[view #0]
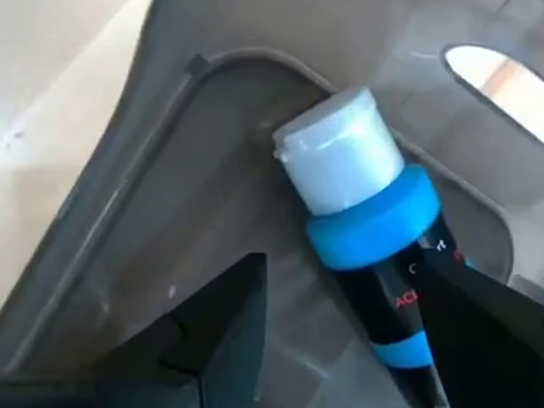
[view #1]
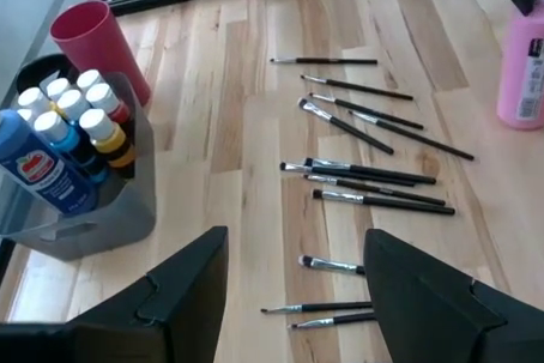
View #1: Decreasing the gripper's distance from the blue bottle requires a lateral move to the left.
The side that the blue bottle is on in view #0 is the right.
